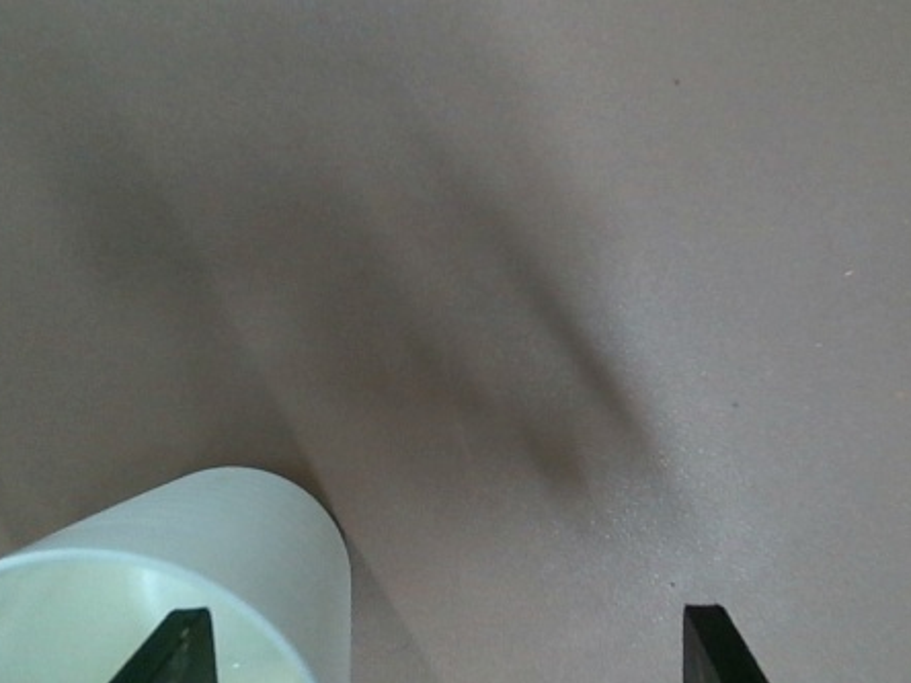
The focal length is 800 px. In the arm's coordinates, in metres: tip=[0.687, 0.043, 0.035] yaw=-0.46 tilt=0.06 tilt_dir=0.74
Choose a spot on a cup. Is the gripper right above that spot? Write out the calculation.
Cup: pixel (5, 651)
Spot straight below the gripper: (452, 559)
Error right in the image: about -0.080 m
Error up in the image: about 0.003 m
Image right, in the arm's axes = (cos(yaw), sin(yaw)) = (cos(-0.46), sin(-0.46)) = (0.896, -0.444)
Image up, in the arm's axes = (-sin(yaw), cos(yaw)) = (0.444, 0.896)
Move = error right * image right + error up * image up = -0.080 * (0.896, -0.444) + 0.003 * (0.444, 0.896) = (-0.070, 0.038) m
Goal = tip + move = (0.687, 0.043) + (-0.070, 0.038) = (0.617, 0.081) m
Distance to move = sqrt((-0.070)^2 + 0.038^2) = 0.080 m
Lined up (within 0.02 m)? 0.080 >= 0.02, so no
